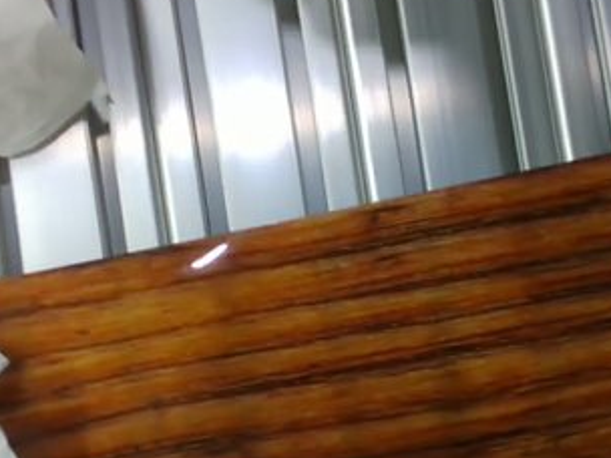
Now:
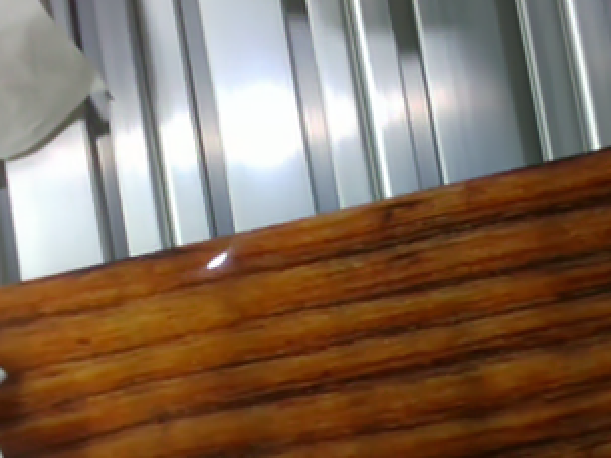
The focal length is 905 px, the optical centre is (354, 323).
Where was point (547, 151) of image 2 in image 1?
[523, 157]
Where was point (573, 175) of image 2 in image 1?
[548, 185]
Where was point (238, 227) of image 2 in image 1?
[232, 227]
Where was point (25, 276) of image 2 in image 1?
[27, 269]
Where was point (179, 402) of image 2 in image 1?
[174, 391]
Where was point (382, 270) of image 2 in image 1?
[368, 270]
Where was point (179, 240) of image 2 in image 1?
[176, 237]
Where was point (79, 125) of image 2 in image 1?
[81, 126]
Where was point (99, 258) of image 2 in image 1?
[98, 252]
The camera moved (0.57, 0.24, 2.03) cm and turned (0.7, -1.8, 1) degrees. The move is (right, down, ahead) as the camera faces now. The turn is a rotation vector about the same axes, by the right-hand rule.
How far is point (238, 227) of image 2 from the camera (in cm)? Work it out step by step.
Same point in image 1: (232, 227)
Lens distortion: small
Without the rotation = (232, 227) rotated by (-0.7, 1.8, -1) degrees = (259, 240)
Parallax in x = 259 − 238 = 21 px
Pixels from centre = 259 − 354 = -95 px
Depth = (focal length × move right − pixels from centre × move ahead) ÷ parallax = (905 × 0.57 − (-95) × 2.03) ÷ 21 = (515.85 − (-192.85)) ÷ 21 = 708.7 ÷ 21 = 33.7 cm
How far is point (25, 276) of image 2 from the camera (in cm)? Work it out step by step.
Same point in image 1: (27, 269)
Lens distortion: small
Without the rotation = (27, 269) rotated by (-0.7, 1.8, -1) degrees = (58, 286)
Parallax in x = 58 − 25 = 33 px
Pixels from centre = 58 − 354 = -296 px
Depth = (focal length × move right − pixels from centre × move ahead) ÷ parallax = (905 × 0.57 − (-296) × 2.03) ÷ 33 = (515.85 − (-600.88)) ÷ 33 = 1116.73 ÷ 33 = 33.8 cm
